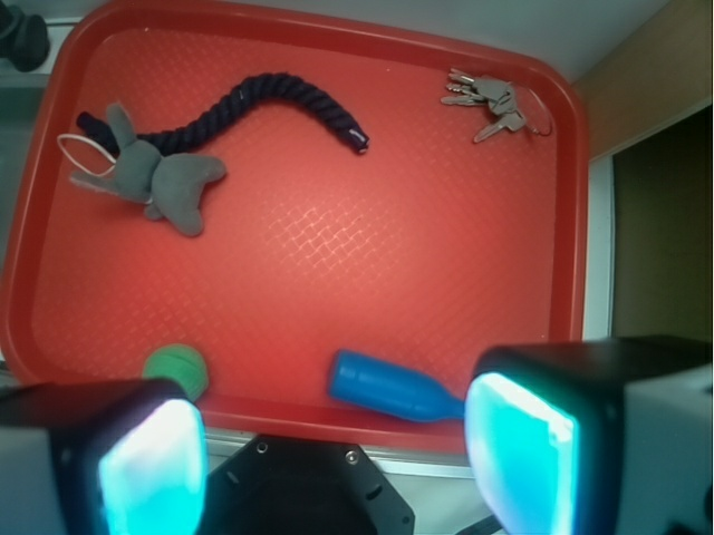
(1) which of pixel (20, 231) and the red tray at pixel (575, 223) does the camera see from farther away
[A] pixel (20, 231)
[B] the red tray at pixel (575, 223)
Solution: B
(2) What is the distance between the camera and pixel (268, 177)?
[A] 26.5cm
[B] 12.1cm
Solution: A
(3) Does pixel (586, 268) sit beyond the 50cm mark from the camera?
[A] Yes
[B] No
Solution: B
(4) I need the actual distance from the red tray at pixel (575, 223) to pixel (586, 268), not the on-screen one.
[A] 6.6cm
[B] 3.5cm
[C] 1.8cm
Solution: B
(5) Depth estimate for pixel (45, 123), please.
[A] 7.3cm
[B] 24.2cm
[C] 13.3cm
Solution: B
